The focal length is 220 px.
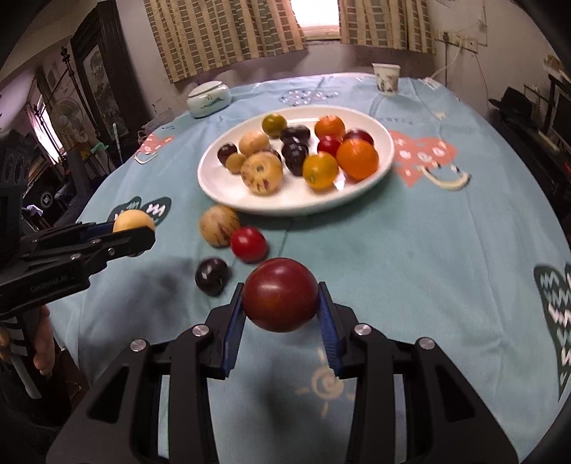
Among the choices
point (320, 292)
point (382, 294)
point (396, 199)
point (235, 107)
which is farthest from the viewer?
point (235, 107)

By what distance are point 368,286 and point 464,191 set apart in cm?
17.8

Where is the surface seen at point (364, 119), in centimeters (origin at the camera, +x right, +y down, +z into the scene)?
(12.2, -17.0, 27.8)

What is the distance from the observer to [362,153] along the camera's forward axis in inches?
7.85

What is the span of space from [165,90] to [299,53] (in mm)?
994

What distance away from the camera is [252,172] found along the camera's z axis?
0.748 ft

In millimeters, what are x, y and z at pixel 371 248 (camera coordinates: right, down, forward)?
(78, 14, 182)

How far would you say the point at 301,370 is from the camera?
130 millimetres

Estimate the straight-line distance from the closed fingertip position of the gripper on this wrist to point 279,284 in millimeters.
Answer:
32

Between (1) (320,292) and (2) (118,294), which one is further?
(2) (118,294)

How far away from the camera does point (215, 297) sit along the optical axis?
0.180 metres

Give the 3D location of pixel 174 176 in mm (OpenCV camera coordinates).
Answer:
(-189, -99, 342)

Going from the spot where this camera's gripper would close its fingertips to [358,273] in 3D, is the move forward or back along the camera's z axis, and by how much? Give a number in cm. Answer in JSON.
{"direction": "forward", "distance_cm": 4.1}

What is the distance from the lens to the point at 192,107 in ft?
1.711

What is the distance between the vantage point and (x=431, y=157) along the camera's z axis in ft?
0.789

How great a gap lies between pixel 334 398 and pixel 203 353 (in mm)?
102

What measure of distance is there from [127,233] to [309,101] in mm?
487

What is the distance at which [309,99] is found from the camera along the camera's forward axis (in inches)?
18.33

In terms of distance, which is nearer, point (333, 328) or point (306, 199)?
point (333, 328)

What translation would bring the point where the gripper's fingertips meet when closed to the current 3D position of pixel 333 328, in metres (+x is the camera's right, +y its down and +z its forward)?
(0.019, 0.001, -0.050)

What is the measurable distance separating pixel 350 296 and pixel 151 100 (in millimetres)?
1874

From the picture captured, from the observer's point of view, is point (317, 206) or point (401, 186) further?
point (401, 186)

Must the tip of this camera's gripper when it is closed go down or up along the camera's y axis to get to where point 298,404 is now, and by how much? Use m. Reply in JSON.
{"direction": "down", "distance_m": 0.078}

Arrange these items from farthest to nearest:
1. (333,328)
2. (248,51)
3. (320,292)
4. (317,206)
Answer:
1. (248,51)
2. (317,206)
3. (320,292)
4. (333,328)

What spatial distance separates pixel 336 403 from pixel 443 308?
0.349 feet

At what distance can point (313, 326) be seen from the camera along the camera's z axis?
0.493ft

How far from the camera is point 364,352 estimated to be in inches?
2.62
